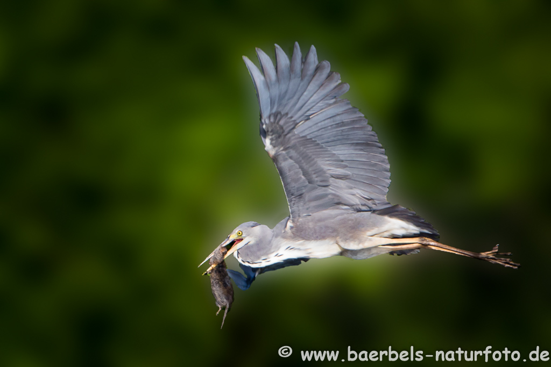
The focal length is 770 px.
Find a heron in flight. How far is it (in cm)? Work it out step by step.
Position in the image: (325, 177)
Endpoints: (259, 49), (362, 258)
Size in pixels = √((362 - 259)² + (258 - 49)²) = 233 px
True size ≈ 62.3 cm
Distance = focal length · true size / size in pixels = 770 · 62.3 / 233 = 205.9 cm
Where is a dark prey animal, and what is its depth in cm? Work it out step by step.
Position in the image: (221, 282)
Endpoints: (217, 248), (223, 325)
Size in pixels = √((223 - 217)² + (325 - 248)²) = 77 px
True size ≈ 21.4 cm
Distance = focal length · true size / size in pixels = 770 · 21.4 / 77 = 214.0 cm
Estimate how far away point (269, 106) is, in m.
1.970
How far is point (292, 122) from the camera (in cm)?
199.1
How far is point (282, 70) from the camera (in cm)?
195.4
